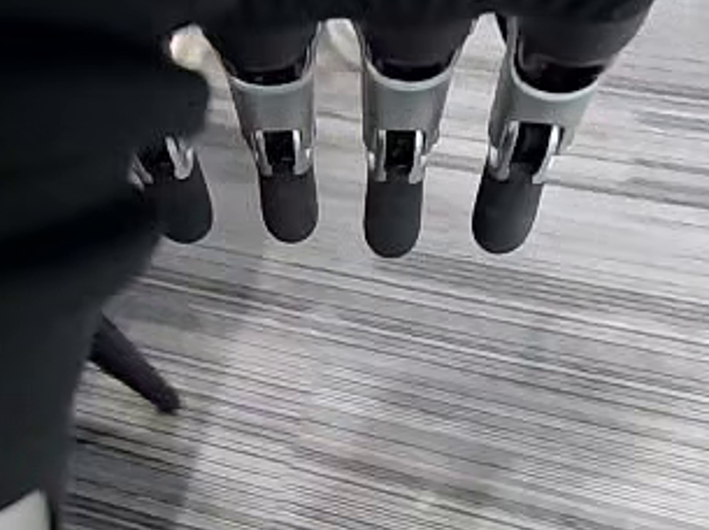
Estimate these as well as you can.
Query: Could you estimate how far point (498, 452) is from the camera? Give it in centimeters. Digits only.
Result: 61.4
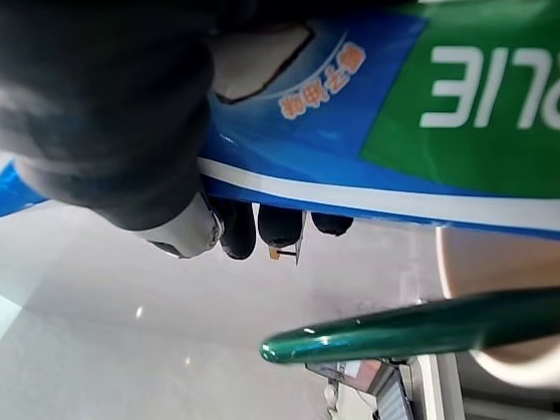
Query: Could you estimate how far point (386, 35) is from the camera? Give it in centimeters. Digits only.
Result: 6.8
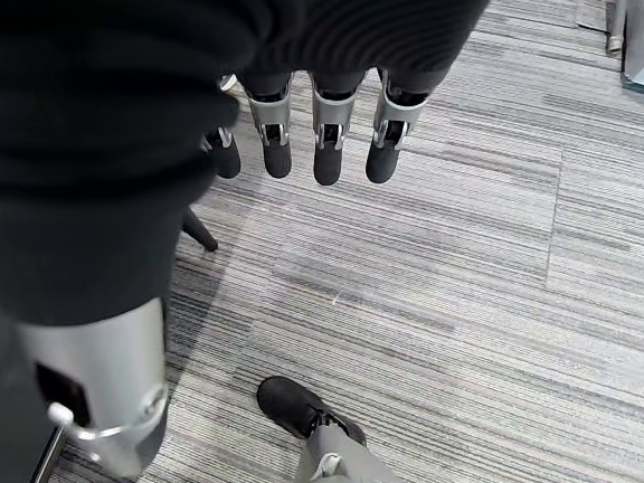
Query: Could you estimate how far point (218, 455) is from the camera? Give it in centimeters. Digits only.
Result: 53.0
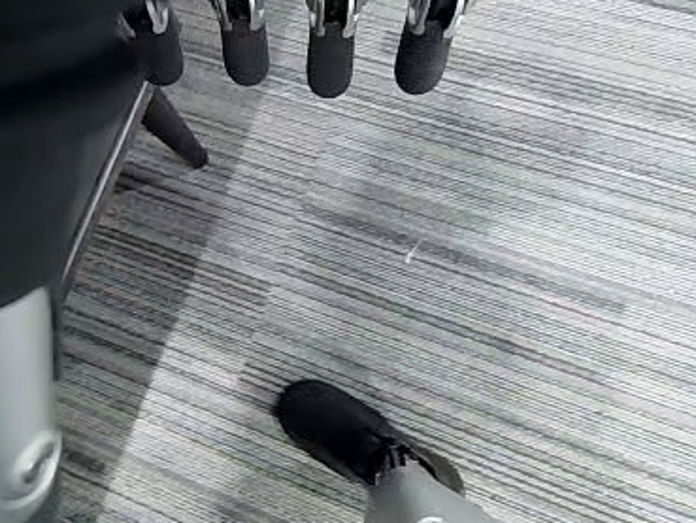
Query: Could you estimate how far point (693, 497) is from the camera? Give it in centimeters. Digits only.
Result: 56.9
